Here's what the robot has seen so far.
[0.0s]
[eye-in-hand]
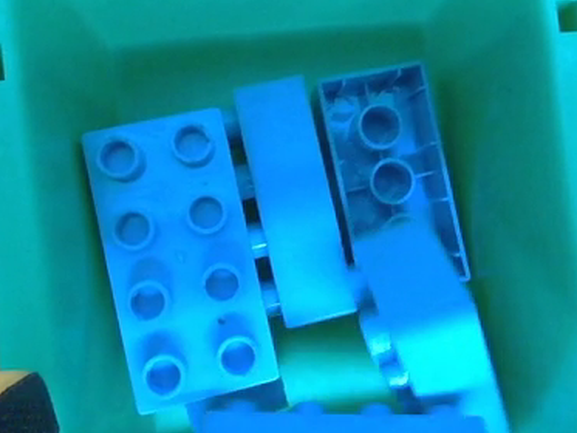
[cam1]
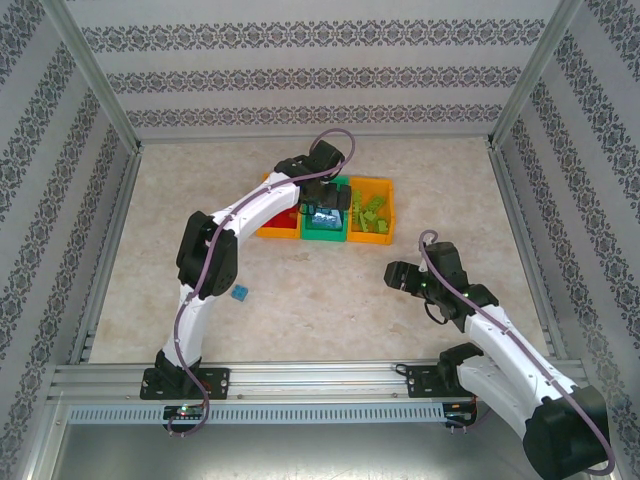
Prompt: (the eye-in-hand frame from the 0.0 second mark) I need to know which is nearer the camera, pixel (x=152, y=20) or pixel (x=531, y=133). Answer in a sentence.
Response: Between pixel (x=152, y=20) and pixel (x=531, y=133), the lens is nearest to pixel (x=531, y=133).

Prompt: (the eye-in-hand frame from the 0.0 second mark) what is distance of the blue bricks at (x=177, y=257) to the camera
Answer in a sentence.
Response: The distance between the camera and the blue bricks at (x=177, y=257) comes out to 5.4 in.

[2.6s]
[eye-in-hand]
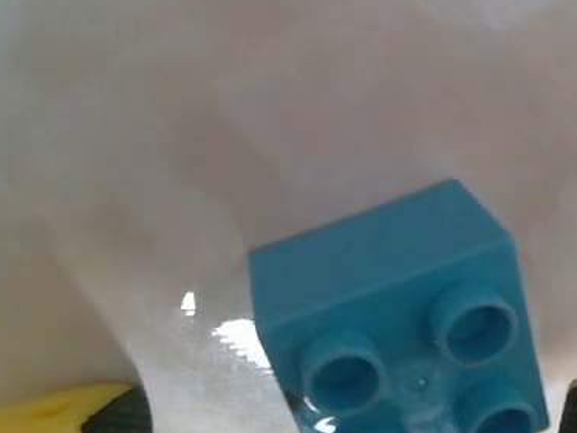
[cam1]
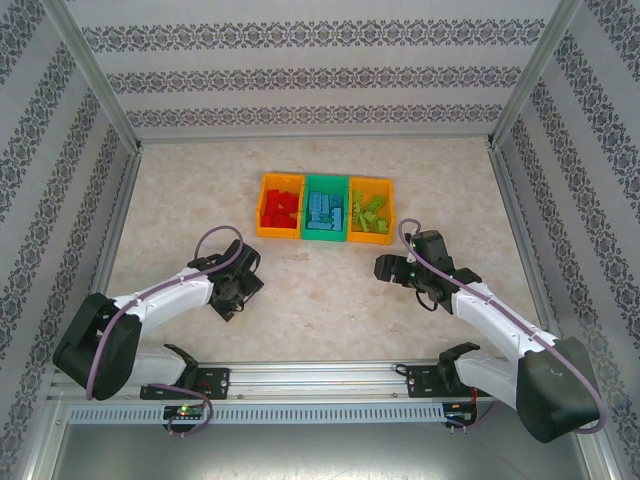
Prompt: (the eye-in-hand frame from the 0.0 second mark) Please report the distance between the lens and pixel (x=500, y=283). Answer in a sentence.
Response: The camera sees pixel (x=500, y=283) at a depth of 6.2 in.

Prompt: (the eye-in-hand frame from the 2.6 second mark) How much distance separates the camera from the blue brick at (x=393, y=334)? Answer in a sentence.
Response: The camera sees the blue brick at (x=393, y=334) at a depth of 2.8 in.

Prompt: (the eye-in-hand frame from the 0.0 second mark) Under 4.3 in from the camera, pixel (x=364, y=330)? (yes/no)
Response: no

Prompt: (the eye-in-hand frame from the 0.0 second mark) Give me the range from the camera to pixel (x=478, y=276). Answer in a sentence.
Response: Looking through the camera, pixel (x=478, y=276) is about 6.7 in away.

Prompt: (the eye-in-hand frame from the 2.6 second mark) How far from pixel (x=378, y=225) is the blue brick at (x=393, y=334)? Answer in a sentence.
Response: Measured in 3D, the distance from the blue brick at (x=393, y=334) to pixel (x=378, y=225) is 0.6 in.

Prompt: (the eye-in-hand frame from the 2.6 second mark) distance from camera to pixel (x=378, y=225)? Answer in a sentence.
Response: Pixel (x=378, y=225) is at a depth of 3.2 in.

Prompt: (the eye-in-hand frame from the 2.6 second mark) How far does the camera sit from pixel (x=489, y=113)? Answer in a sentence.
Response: The distance between the lens and pixel (x=489, y=113) is 3.2 in.

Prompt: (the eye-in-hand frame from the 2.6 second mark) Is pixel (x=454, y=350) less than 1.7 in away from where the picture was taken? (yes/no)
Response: no

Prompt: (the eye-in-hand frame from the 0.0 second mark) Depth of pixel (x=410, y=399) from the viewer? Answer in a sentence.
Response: Seen from the camera, pixel (x=410, y=399) lies at a depth of 5.6 in.

